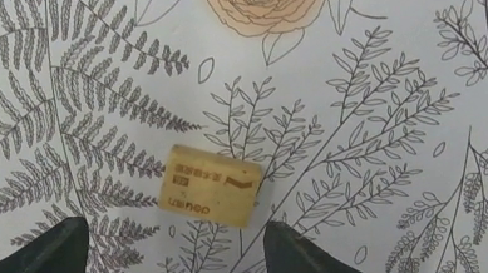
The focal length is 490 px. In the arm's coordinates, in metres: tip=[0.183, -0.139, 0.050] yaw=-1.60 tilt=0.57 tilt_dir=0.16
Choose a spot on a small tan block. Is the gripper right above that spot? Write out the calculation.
Small tan block: at (207, 185)
Going straight down, the gripper lands at: (183, 202)
Error right in the picture ≈ 0.008 m
Error up in the picture ≈ 0.006 m
Picture right, in the arm's axes = (cos(yaw), sin(yaw)) = (cos(-1.60), sin(-1.60)) = (-0.029, -1.000)
Picture up, in the arm's axes = (-sin(yaw), cos(yaw)) = (1.000, -0.029)
Move = error right × picture right + error up × picture up = 0.008 × (-0.029, -1.000) + 0.006 × (1.000, -0.029) = (0.006, -0.008) m
Target = tip + move = (0.183, -0.139) + (0.006, -0.008) = (0.189, -0.147) m
Distance to move = √(0.006² + (-0.008)²) = 0.010 m
Lined up (within 0.02 m)? 0.010 < 0.02, so yes
